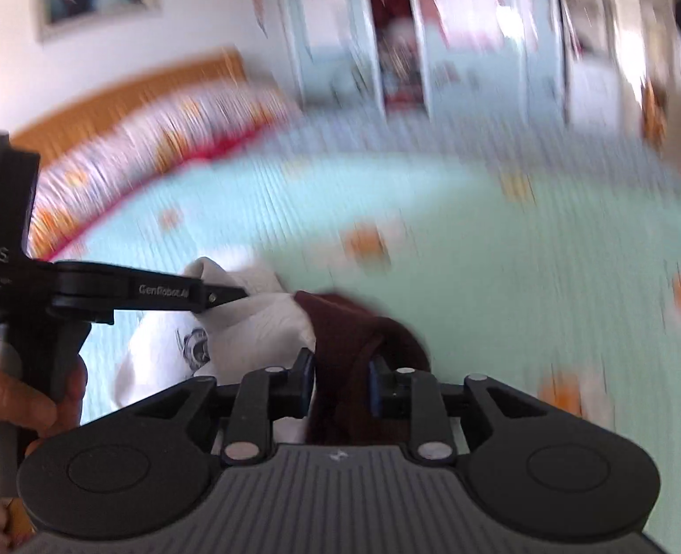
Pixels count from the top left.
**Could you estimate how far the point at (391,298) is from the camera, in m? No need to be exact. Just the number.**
0.44

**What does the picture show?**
Black grippers are handling white and dark brown fabric over a bed with a pale green cover in a bedroom.

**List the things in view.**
There are black grippers, part of a hand, white and dark brown fabric, a bed with a wooden headboard, a patterned pillow, and blue cabinet doors.

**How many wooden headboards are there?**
There is one wooden headboard.

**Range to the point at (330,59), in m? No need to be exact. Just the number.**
2.07

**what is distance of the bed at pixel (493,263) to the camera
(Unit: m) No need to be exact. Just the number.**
0.45

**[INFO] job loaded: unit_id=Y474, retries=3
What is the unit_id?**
It's Y474.

